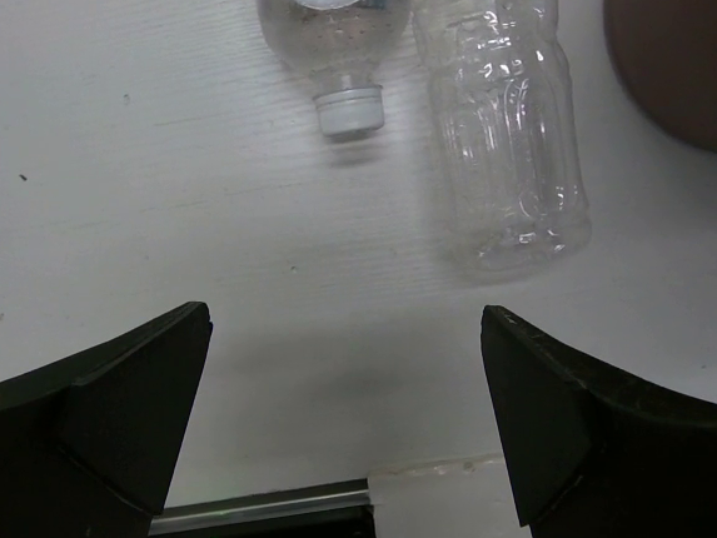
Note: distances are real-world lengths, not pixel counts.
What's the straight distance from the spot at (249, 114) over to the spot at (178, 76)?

approx 0.04 m

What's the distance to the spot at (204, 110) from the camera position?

Depth: 0.25 m.

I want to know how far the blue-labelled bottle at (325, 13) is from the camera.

Estimated at 0.19 m.

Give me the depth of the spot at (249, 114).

0.25 m from the camera.

